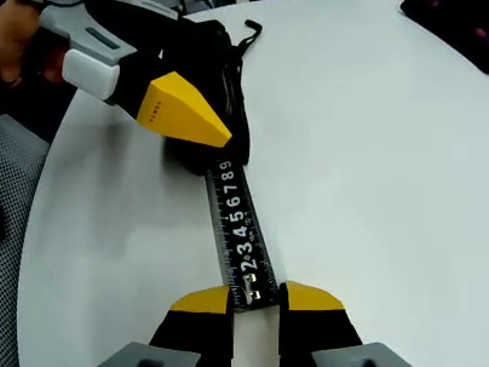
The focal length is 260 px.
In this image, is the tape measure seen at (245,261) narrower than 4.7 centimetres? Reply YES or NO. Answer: YES
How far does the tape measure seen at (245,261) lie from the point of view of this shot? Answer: Somewhere near 4.5 inches.
